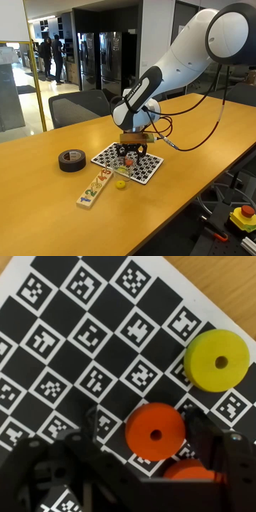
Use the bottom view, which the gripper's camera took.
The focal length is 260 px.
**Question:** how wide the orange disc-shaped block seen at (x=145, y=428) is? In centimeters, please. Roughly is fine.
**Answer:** 4 centimeters.

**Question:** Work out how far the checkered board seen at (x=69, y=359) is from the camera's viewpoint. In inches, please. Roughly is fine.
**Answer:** 6 inches.

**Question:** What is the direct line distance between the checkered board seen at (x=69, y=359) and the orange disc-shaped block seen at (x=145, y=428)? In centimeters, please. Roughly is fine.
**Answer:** 6 centimeters.

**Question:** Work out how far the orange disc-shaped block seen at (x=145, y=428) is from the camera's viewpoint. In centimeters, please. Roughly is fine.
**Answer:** 16 centimeters.

